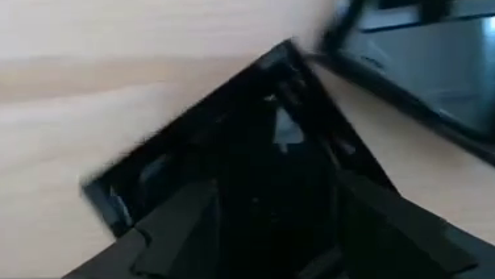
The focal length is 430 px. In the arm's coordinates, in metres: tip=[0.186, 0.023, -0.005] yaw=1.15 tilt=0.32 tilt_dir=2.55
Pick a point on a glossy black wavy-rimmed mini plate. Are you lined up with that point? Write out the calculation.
Glossy black wavy-rimmed mini plate: pixel (475, 8)
Going straight down, the gripper lands at: (271, 184)
Offset right in the image ~ 0.057 m
Offset up in the image ~ 0.047 m
Image right, in the arm's axes = (cos(yaw), sin(yaw)) = (cos(1.15), sin(1.15)) = (0.408, 0.913)
Image up, in the arm's axes = (-sin(yaw), cos(yaw)) = (-0.913, 0.408)
Move = offset right * image right + offset up * image up = 0.057 * (0.408, 0.913) + 0.047 * (-0.913, 0.408) = (-0.020, 0.071) m
New position = tip + move = (0.186, 0.023) + (-0.020, 0.071) = (0.166, 0.094) m
Distance to move = sqrt((-0.020)**2 + 0.071**2) = 0.074 m
Lined up (within 0.02 m)? 0.074 >= 0.02, so no
